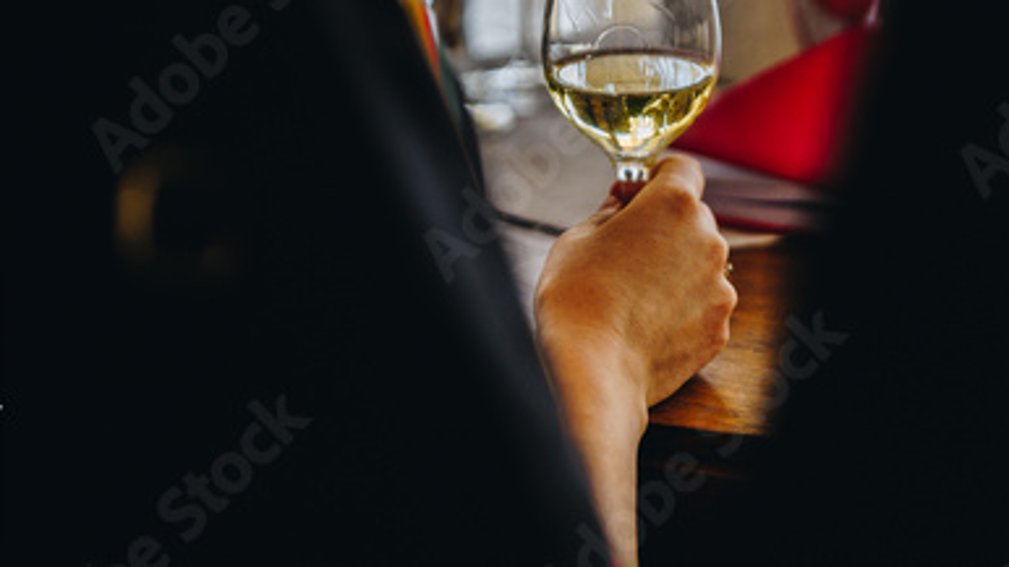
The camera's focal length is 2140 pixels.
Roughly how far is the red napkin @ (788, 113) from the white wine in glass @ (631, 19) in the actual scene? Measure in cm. 14.3
